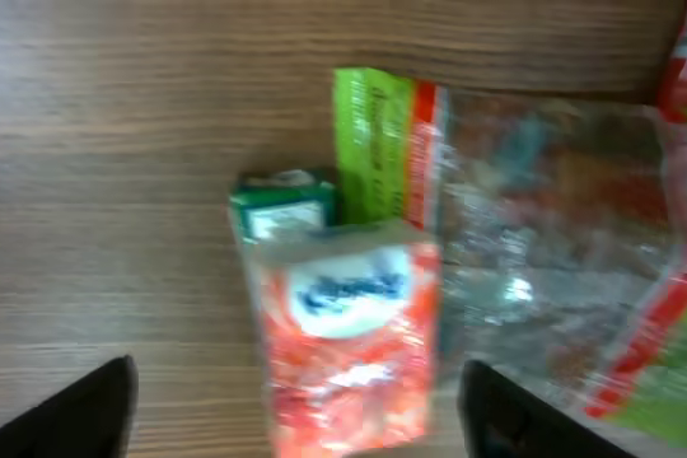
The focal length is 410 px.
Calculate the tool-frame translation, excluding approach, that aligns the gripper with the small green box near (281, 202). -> 5 millimeters to the left, 24 millimeters up
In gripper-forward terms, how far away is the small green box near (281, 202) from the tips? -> About 50 millimeters
